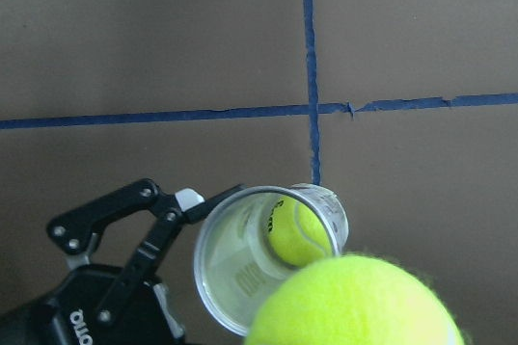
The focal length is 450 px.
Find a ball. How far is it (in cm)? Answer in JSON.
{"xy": [348, 307], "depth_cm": 15.0}
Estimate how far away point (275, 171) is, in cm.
44.5
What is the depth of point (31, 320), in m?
0.212
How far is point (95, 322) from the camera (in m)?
0.216
